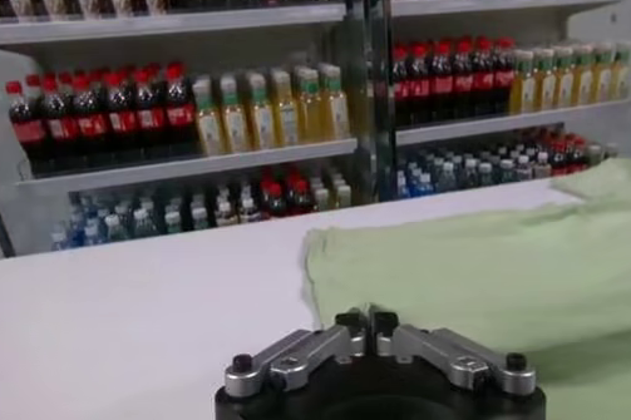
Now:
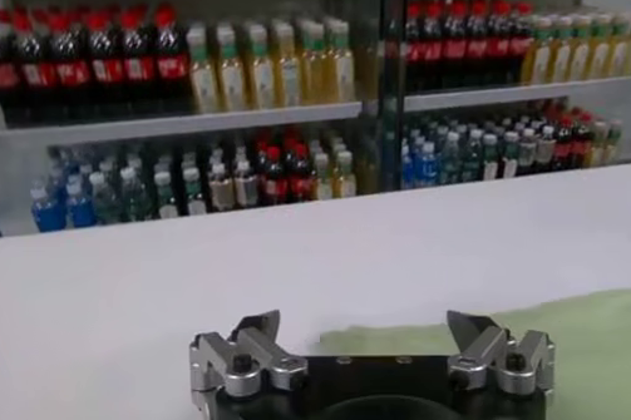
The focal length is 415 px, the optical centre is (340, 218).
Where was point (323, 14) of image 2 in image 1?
[318, 61]
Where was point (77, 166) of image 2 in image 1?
[95, 210]
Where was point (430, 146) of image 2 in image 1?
[427, 176]
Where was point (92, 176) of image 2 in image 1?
[107, 218]
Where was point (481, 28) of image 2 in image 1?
[466, 64]
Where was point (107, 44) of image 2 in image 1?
[122, 98]
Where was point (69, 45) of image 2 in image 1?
[89, 101]
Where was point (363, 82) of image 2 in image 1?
[357, 120]
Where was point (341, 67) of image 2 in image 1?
[336, 107]
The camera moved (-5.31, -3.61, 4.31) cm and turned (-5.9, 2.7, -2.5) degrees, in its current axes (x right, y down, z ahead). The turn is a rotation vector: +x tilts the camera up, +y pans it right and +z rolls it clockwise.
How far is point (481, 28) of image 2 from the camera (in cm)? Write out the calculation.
Same point in image 1: (466, 64)
Lens distortion: small
With the camera's turn undone = (466, 64) rotated by (5.9, -2.7, 2.5) degrees = (458, 21)
Parallax in x = 458 − 481 = -23 px
Pixels from centre = 458 − 340 = 118 px
Depth = (focal length × move right − pixels from centre × move ahead) ÷ parallax = (415 × (-5.31) − 118 × 4.31) ÷ (-23) = (-2203.65 − 508.58) ÷ (-23) = -2712.23 ÷ (-23) = 117.9 cm
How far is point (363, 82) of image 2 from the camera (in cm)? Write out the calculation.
Same point in image 1: (357, 120)
Lens distortion: small
With the camera's turn undone = (357, 120) rotated by (5.9, -2.7, 2.5) degrees = (343, 74)
Parallax in x = 343 − 363 = -20 px
Pixels from centre = 343 − 340 = 3 px
Depth = (focal length × move right − pixels from centre × move ahead) ÷ parallax = (415 × (-5.31) − 3 × 4.31) ÷ (-20) = (-2203.65 − 12.93) ÷ (-20) = -2216.58 ÷ (-20) = 110.8 cm
